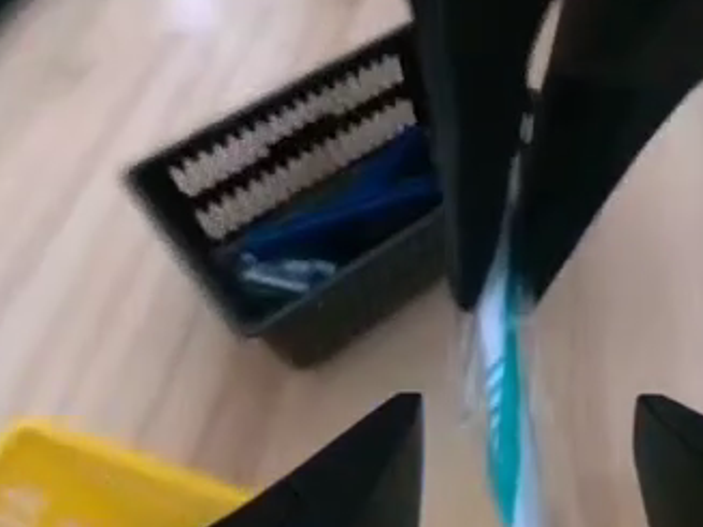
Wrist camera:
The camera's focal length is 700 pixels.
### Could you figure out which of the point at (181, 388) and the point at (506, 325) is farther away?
point at (181, 388)

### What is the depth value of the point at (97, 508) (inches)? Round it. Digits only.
9

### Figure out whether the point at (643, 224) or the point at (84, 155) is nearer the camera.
point at (643, 224)

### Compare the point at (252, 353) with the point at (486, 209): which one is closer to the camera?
point at (486, 209)

